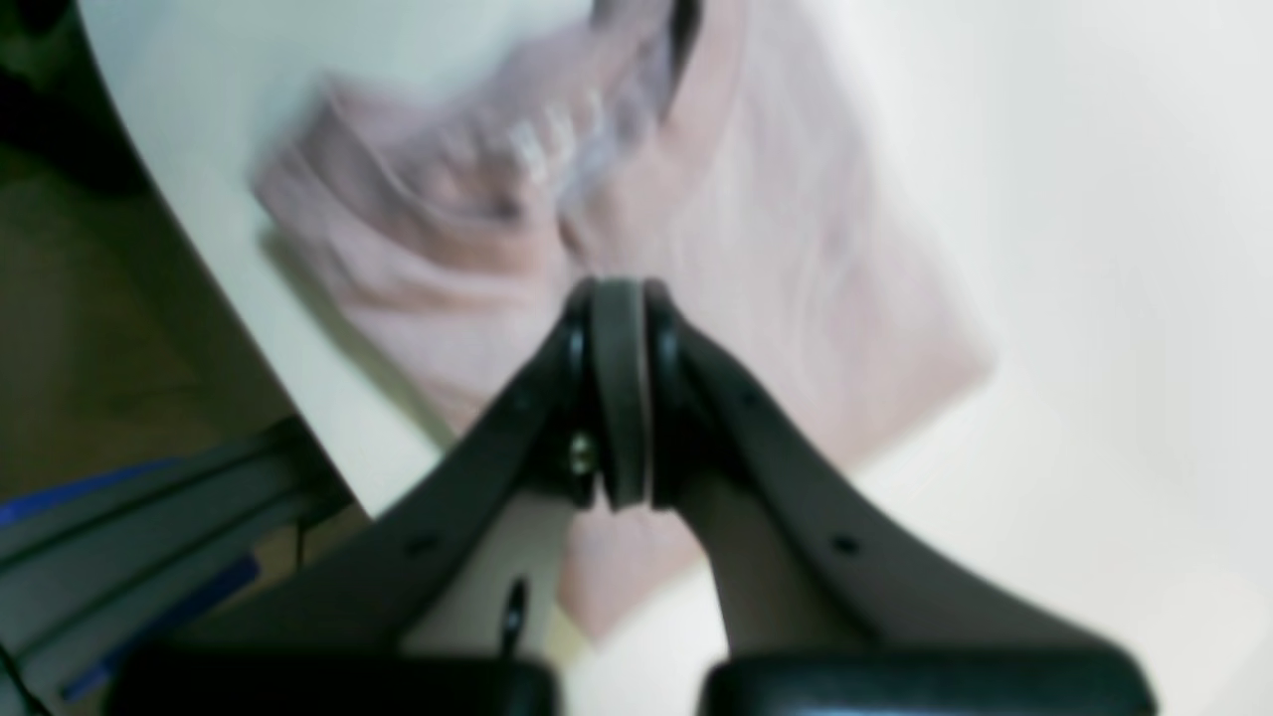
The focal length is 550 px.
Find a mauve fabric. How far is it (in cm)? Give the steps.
Position in the image: (718, 207)
Edges: (407, 374), (860, 129)
Size in pixels = sqrt((860 - 407)^2 + (374 - 129)^2) = 515 px
Real size ≈ 20.3 cm
Distance from the camera = focal length * real size / size in pixels = 550 * 20.3 / 515 = 21.7 cm
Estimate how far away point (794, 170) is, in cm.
22.1
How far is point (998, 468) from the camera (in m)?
0.247
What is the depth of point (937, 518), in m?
0.245
